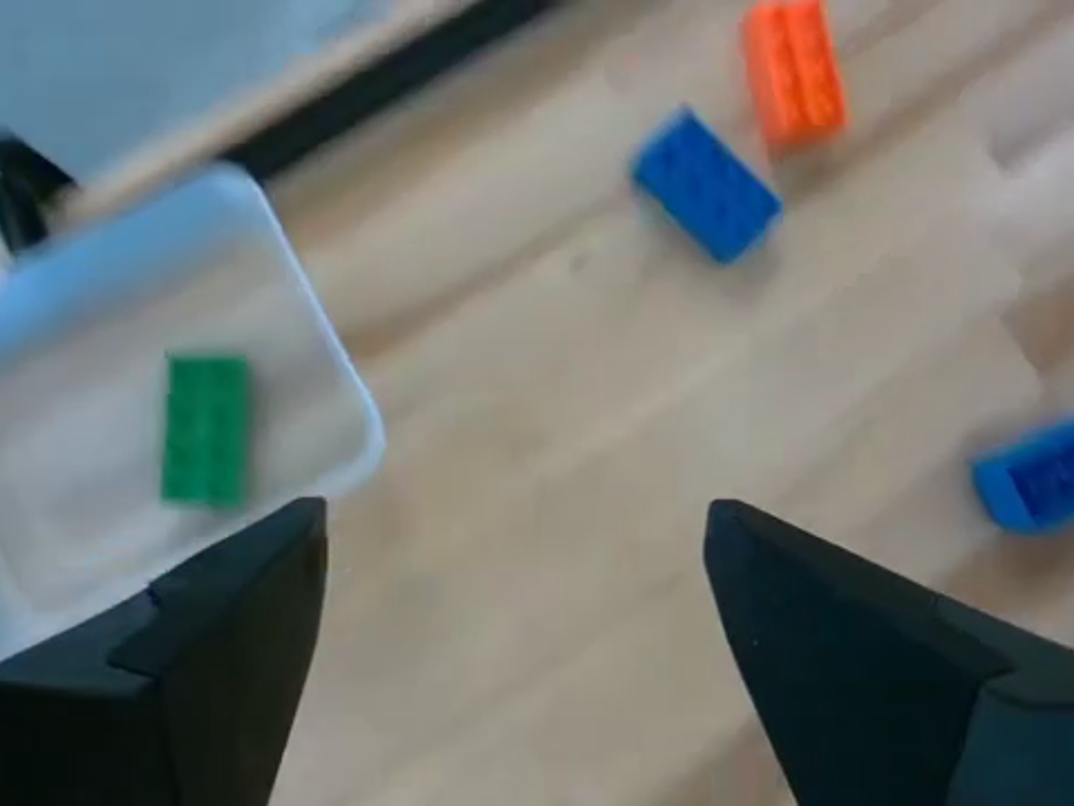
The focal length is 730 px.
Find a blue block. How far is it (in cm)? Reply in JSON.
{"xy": [717, 200], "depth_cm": 32.3}
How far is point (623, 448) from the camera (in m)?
0.329
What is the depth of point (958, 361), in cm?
33.8
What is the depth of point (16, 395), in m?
0.321
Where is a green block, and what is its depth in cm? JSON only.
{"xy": [209, 379], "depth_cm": 30.6}
